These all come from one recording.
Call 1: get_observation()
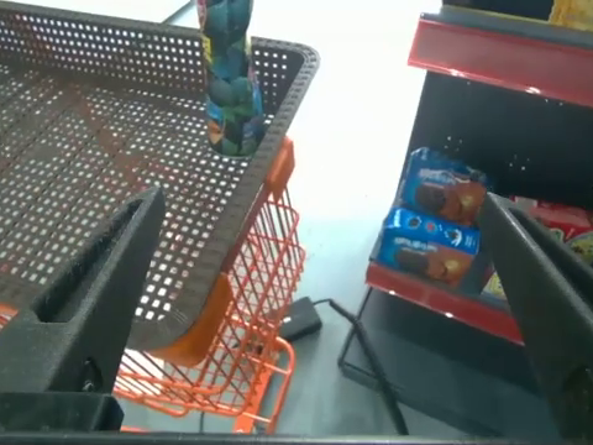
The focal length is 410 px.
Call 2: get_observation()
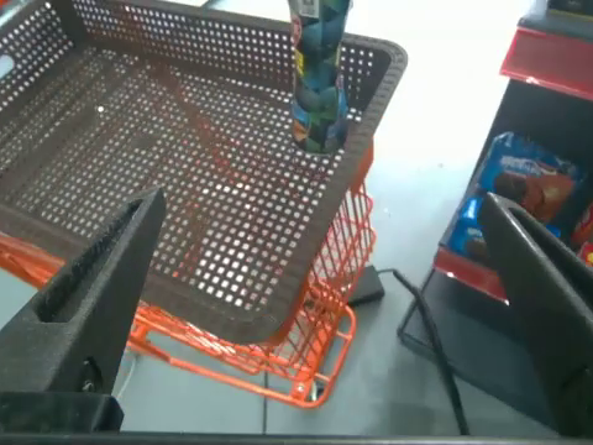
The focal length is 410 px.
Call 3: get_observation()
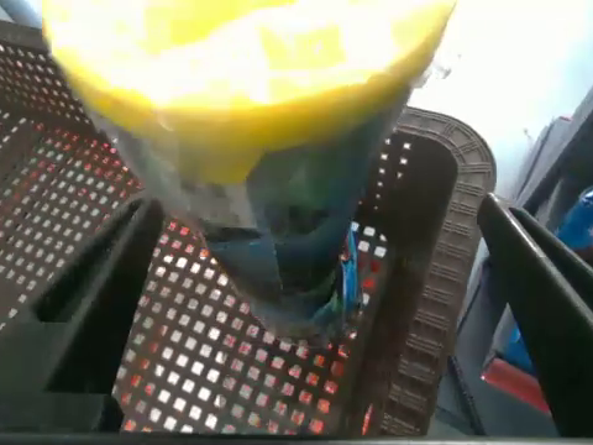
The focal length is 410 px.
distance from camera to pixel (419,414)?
~6.1 inches.
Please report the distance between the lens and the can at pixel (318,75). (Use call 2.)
~14.1 inches.
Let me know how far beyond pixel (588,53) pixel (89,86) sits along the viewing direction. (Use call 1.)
~7.9 inches.
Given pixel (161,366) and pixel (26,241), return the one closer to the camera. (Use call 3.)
Pixel (161,366).
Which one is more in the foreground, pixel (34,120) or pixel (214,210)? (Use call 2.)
Pixel (214,210).
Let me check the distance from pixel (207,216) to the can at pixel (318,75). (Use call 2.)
~7.4 inches.
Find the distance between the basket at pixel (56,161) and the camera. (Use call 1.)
~17.3 inches.
